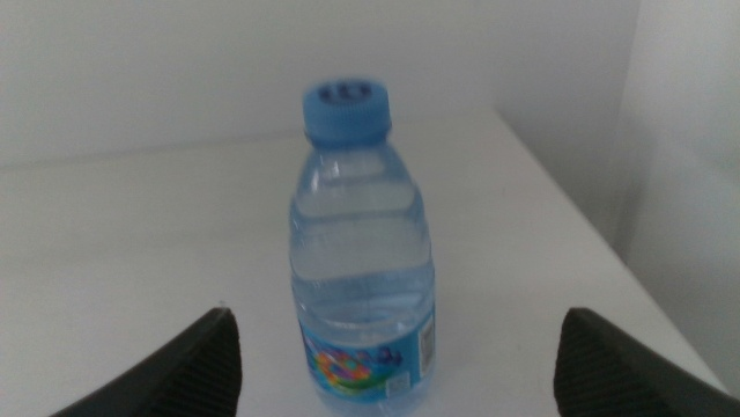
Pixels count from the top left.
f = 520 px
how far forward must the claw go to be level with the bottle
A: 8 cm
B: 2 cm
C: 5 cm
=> A
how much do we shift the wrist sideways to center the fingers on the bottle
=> Left by 1 cm
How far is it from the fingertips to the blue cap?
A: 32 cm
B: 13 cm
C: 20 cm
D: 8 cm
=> D
